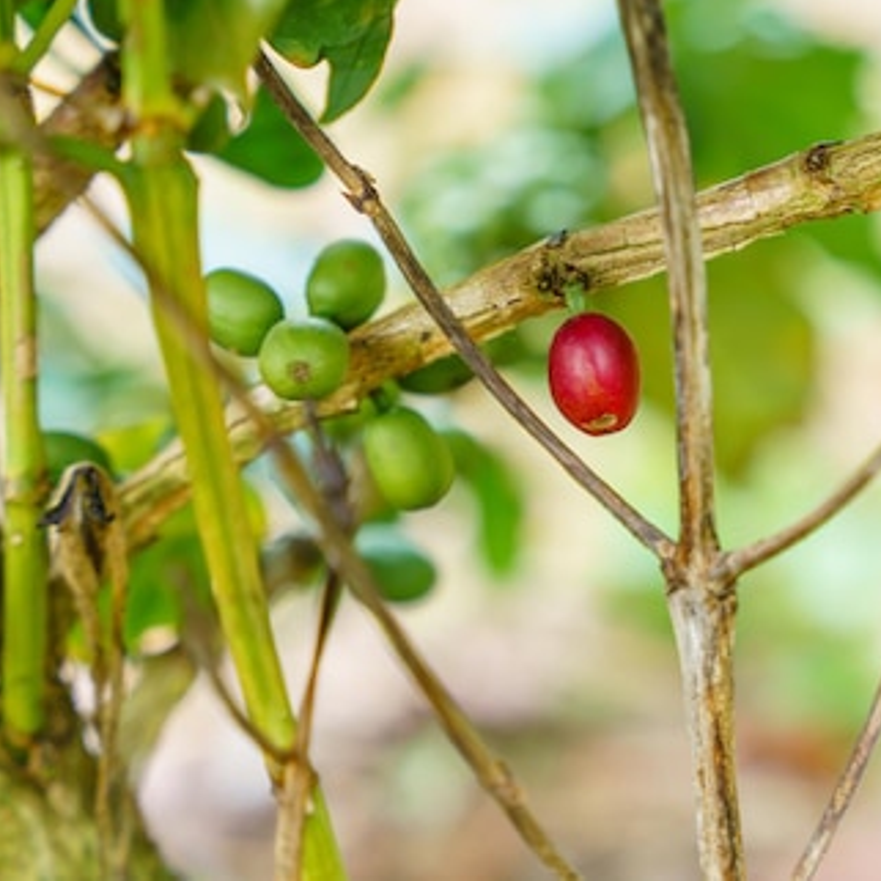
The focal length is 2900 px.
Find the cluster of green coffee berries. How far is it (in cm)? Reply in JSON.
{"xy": [322, 371], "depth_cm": 41.0}
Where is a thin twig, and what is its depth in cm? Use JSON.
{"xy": [448, 319], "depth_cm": 39.3}
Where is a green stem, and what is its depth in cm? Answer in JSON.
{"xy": [188, 306], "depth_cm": 35.8}
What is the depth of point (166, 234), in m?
0.358
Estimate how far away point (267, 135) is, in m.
0.493
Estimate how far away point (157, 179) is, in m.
0.352
